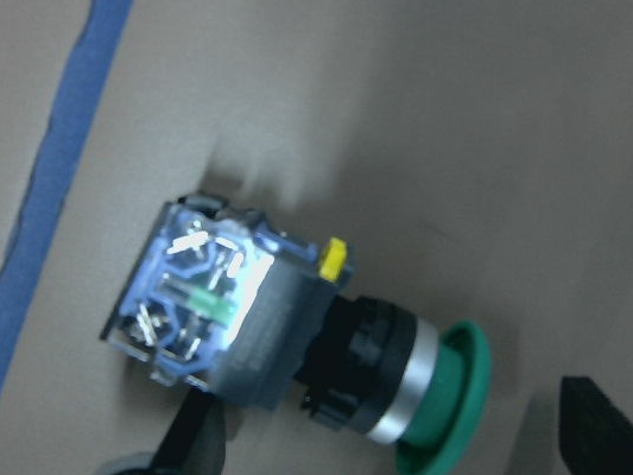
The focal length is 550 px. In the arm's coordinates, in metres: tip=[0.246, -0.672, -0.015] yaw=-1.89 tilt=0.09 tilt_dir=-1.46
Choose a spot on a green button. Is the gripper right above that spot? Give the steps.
Green button: pixel (305, 346)
Going straight down, the gripper lands at: (386, 392)
Error right in the picture: about -0.023 m
Error up in the picture: about 0.029 m
Picture right, in the arm's axes = (cos(yaw), sin(yaw)) = (cos(-1.89), sin(-1.89)) = (-0.314, -0.949)
Picture up, in the arm's axes = (-sin(yaw), cos(yaw)) = (0.949, -0.314)
Move = error right * picture right + error up * picture up = -0.023 * (-0.314, -0.949) + 0.029 * (0.949, -0.314) = (0.035, 0.013) m
Goal = tip + move = (0.246, -0.672) + (0.035, 0.013) = (0.281, -0.659) m
Length of the move = sqrt(0.035^2 + 0.013^2) = 0.037 m
Lined up (within 0.02 m)? 0.037 >= 0.02, so no
